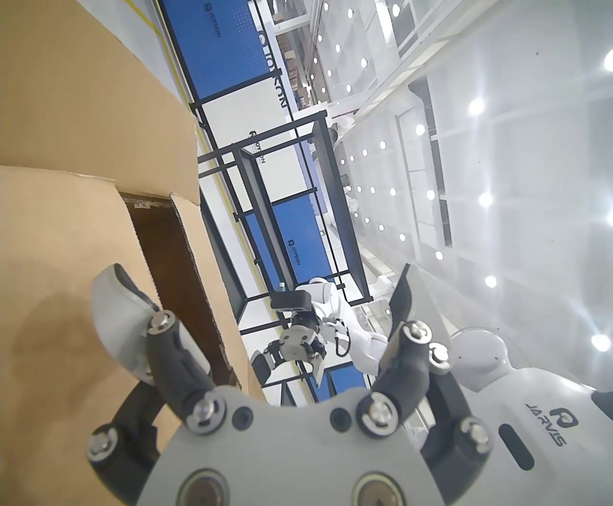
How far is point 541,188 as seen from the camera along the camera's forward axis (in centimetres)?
300.5

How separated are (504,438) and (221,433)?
48.9cm

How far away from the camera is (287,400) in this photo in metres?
1.556

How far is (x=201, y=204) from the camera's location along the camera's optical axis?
1.233 meters

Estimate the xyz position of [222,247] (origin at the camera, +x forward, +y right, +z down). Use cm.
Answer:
(134.0, -41.0, -5.9)

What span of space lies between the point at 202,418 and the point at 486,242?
5.296m

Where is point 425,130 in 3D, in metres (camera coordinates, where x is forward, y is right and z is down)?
(4.127, 2.470, -2.348)

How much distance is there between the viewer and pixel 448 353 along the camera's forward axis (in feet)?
0.270

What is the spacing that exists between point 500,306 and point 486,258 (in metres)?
0.970

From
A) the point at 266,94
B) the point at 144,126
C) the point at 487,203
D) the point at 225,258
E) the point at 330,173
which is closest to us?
the point at 144,126

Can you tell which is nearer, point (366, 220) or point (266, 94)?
point (266, 94)

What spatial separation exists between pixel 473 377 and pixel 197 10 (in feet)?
12.174

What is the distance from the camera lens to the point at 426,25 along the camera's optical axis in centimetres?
315.2

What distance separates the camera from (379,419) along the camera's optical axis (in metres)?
0.054

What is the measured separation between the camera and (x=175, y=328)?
8.0cm

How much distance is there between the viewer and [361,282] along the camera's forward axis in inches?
40.58

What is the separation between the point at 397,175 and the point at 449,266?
2298mm

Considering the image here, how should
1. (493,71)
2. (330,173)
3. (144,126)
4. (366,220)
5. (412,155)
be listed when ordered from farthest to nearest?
(366,220), (412,155), (493,71), (330,173), (144,126)

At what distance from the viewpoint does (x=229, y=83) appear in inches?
98.64

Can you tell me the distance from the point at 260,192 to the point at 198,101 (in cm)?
232.3

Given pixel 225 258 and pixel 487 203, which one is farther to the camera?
pixel 487 203

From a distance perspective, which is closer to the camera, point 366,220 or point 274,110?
point 274,110

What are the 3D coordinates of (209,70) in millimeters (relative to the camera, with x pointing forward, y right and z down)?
(2457, -938, -2082)
